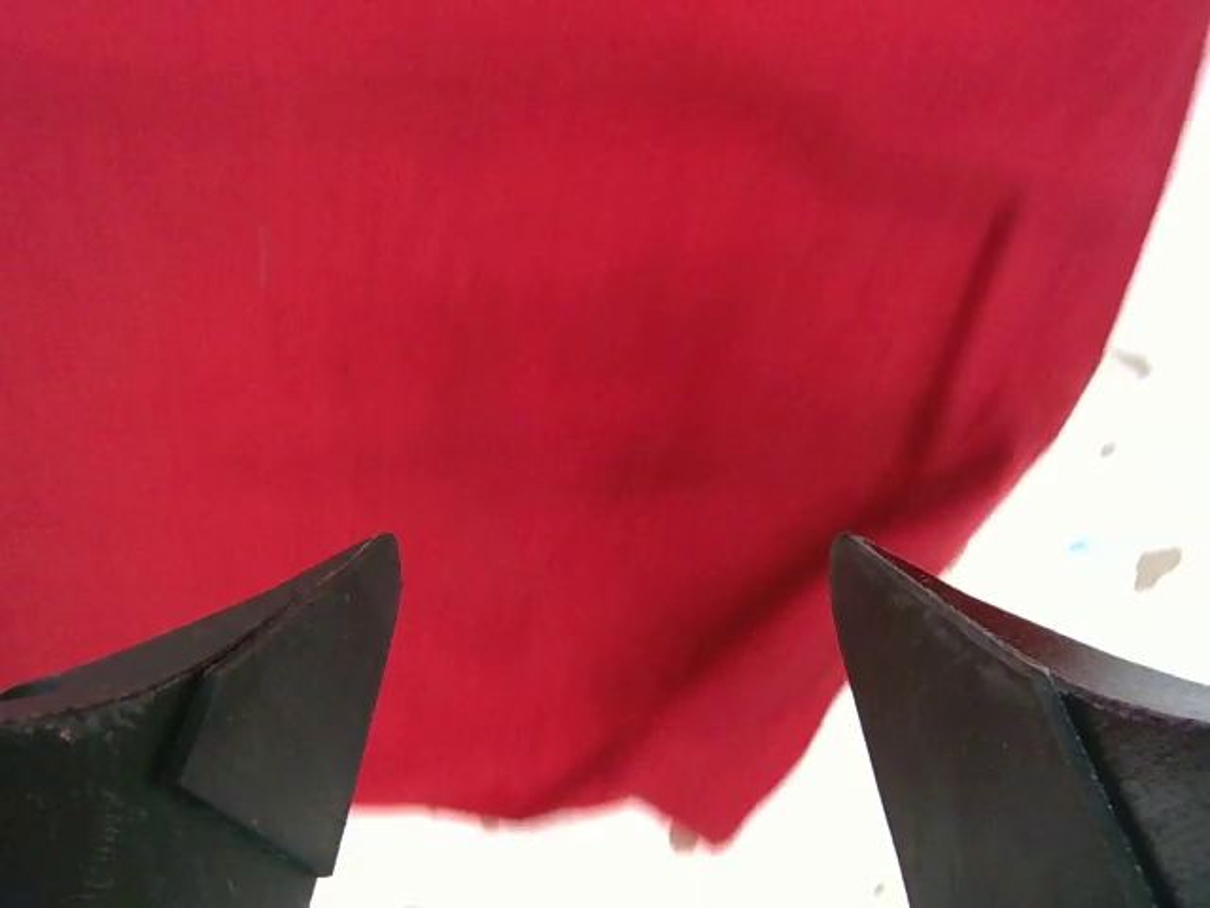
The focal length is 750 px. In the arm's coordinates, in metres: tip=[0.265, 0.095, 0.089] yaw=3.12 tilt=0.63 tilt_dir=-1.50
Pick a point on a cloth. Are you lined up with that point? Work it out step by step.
Cloth: at (615, 301)
Spot straight below the gripper: (632, 461)
Gap right in the image ≈ -0.005 m
Gap up in the image ≈ 0.047 m
Image right, in the arm's axes = (cos(yaw), sin(yaw)) = (cos(3.12), sin(3.12)) = (-1.000, 0.022)
Image up, in the arm's axes = (-sin(yaw), cos(yaw)) = (-0.022, -1.000)
Move = gap right · image right + gap up · image up = -0.005 · (-1.000, 0.022) + 0.047 · (-0.022, -1.000) = (0.004, -0.047) m
New position = tip + move = (0.265, 0.095) + (0.004, -0.047) = (0.269, 0.048) m
Distance to move = √(0.004² + (-0.047)²) = 0.047 m
Lined up (within 0.02 m)? 0.047 ≥ 0.02, so no
